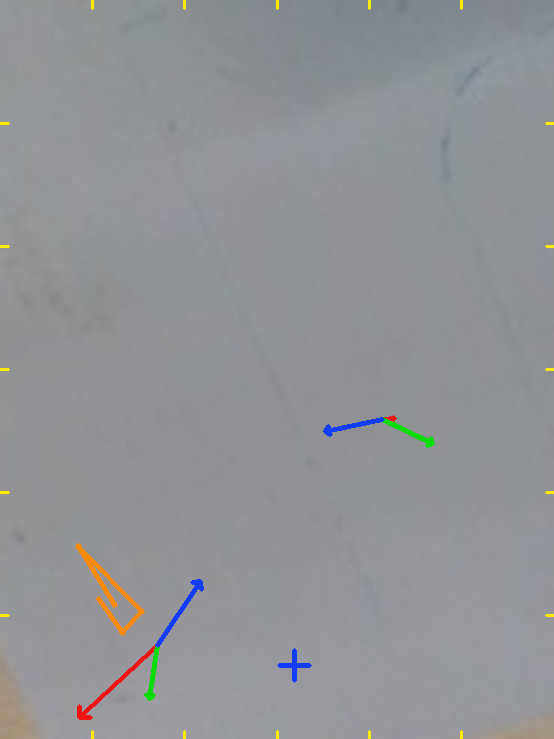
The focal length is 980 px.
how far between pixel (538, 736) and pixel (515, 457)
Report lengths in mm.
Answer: Around 105mm
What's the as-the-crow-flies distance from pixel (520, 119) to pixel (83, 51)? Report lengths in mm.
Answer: Around 132mm
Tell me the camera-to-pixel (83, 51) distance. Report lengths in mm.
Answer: Around 284mm
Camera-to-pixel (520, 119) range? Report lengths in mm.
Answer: Around 285mm
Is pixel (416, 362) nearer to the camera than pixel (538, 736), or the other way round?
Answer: Pixel (416, 362)
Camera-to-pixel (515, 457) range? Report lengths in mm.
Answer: Around 315mm
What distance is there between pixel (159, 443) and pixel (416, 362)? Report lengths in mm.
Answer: Around 85mm
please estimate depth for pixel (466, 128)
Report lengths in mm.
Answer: Around 287mm
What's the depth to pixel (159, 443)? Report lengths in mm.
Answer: Around 318mm
